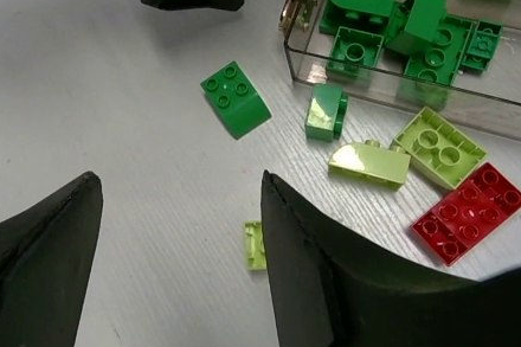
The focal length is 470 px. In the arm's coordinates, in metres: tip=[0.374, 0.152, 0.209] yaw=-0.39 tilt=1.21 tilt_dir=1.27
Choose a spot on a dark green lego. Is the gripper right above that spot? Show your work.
Dark green lego: at (236, 101)
Going straight down, the gripper lands at: (254, 238)
Error right in the picture ≈ -0.009 m
Error up in the picture ≈ 0.097 m
Picture right, in the arm's axes = (cos(yaw), sin(yaw)) = (cos(-0.39), sin(-0.39)) = (0.925, -0.380)
Picture up, in the arm's axes = (-sin(yaw), cos(yaw)) = (0.380, 0.925)
Move = error right × picture right + error up × picture up = -0.009 × (0.925, -0.380) + 0.097 × (0.380, 0.925) = (0.029, 0.093) m
Goal = tip + move = (0.374, 0.152) + (0.029, 0.093) = (0.403, 0.245) m
Distance to move = √(0.029² + 0.093²) = 0.097 m
Lined up (within 0.02 m)? 0.097 ≥ 0.02, so no
